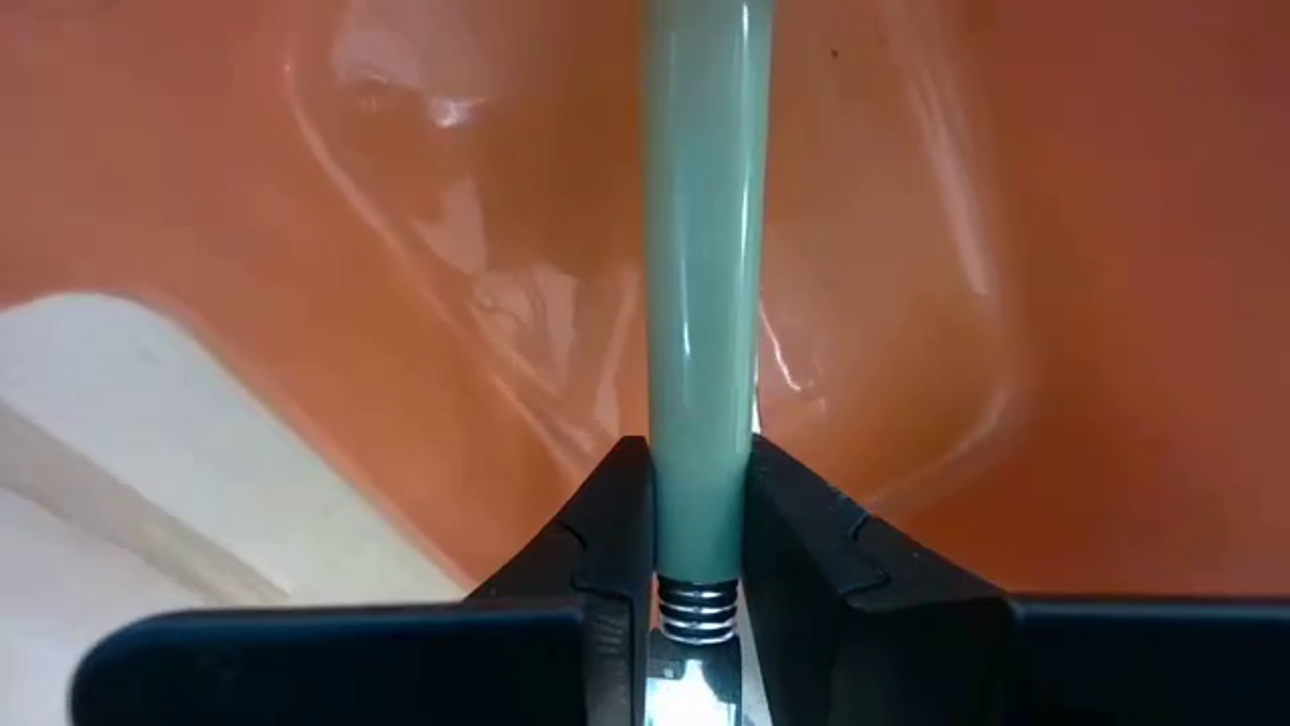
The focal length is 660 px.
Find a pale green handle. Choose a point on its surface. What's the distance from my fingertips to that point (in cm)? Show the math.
Where the fingertips would meet: pixel (704, 471), depth ≈ 10.9 cm
Pale green handle: pixel (710, 33), depth ≈ 7.4 cm
Forward = object depth - fingertip depth = 7.4 - 10.9 = -3.5 cm
Right of the fingertips ≈ -0.3 cm
Down from the fingertips ≈ -5.6 cm
Straight-line distance = √(forward² + right² + down²) = √((-3.5)² + (-0.3)² + (-5.6)²) = 6.6 cm
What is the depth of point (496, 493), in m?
0.172
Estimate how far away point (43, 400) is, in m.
0.141
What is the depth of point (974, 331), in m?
0.168
